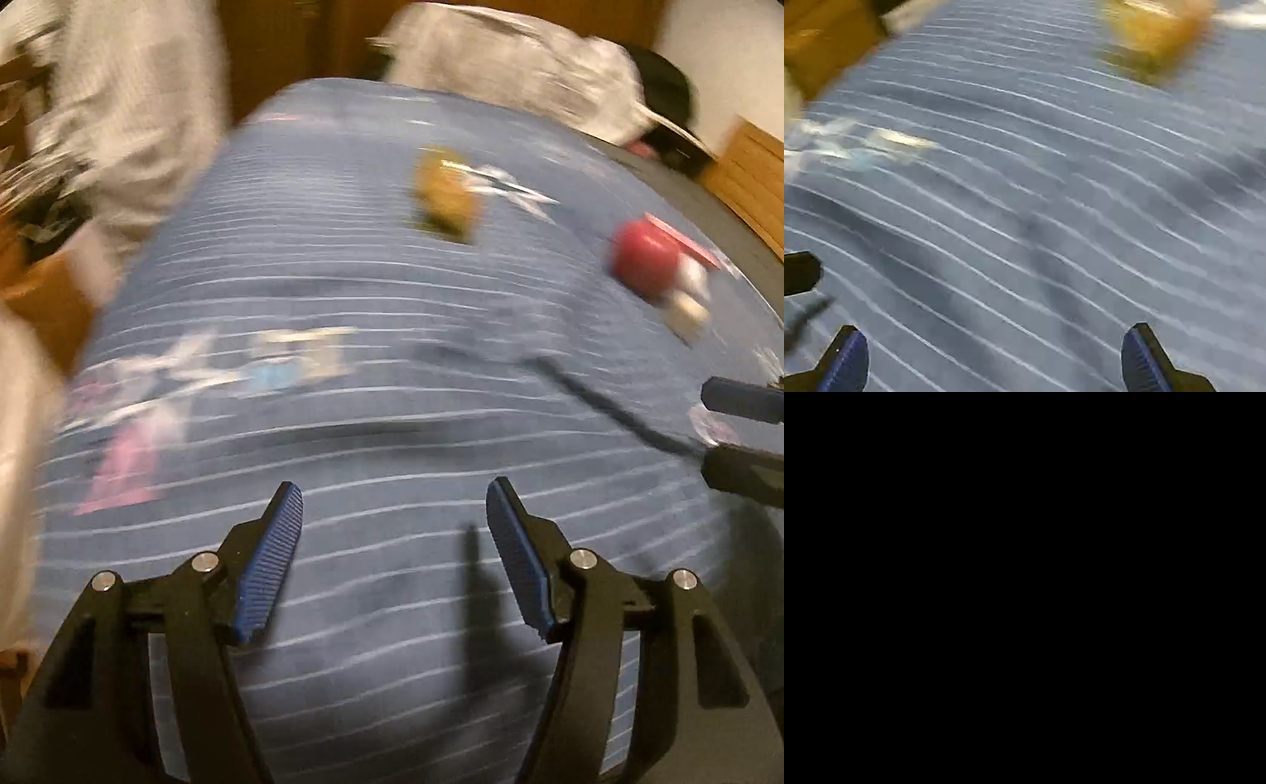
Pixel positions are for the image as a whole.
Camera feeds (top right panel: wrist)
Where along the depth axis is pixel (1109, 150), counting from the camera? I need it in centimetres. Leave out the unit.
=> 24.4
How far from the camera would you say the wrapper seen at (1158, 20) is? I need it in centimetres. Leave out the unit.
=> 27.2
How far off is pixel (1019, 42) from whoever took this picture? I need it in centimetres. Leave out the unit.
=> 33.7
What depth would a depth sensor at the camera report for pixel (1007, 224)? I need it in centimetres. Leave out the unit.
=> 21.7
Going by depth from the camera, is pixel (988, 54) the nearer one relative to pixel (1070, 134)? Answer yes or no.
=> no
